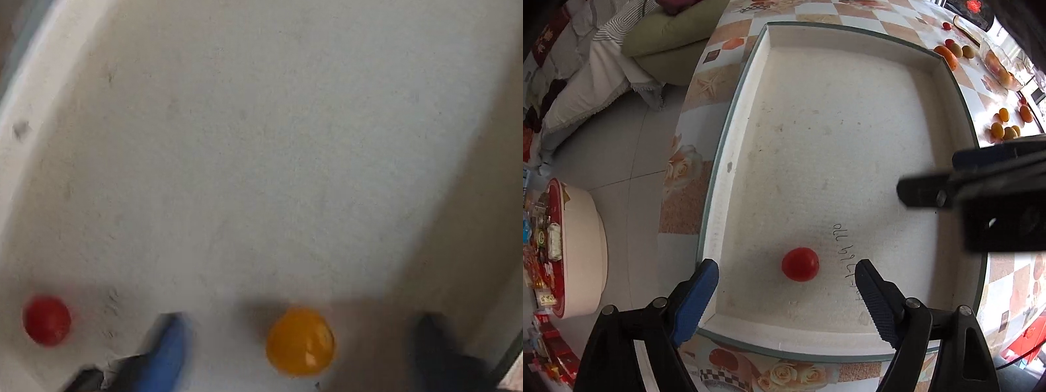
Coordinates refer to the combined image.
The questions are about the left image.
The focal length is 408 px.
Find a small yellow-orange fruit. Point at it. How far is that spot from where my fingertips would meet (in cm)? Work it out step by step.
Where the fingertips would meet: pixel (302, 328), depth ≈ 12.9 cm
Small yellow-orange fruit: pixel (300, 341), depth ≈ 12.3 cm
Forward = object depth - fingertip depth = 12.3 - 12.9 = -0.6 cm
Right of the fingertips ≈ 0.0 cm
Down from the fingertips ≈ 0.3 cm
Distance = sqrt(forward^2 + right^2 + down^2) = sqrt((-0.6)^2 + 0.0^2 + 0.3^2) = 0.7 cm
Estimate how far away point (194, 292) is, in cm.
14.3
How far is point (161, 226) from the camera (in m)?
0.146
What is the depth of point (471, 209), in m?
0.124
